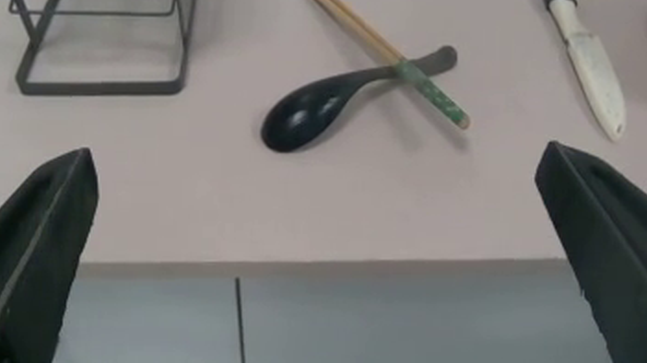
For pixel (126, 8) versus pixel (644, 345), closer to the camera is pixel (644, 345).
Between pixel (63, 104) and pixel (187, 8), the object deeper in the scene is pixel (187, 8).
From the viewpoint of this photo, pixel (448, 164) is 39.5 centimeters away.
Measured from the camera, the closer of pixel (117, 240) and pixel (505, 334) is pixel (117, 240).
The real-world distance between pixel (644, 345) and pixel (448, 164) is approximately 30.3 centimeters.
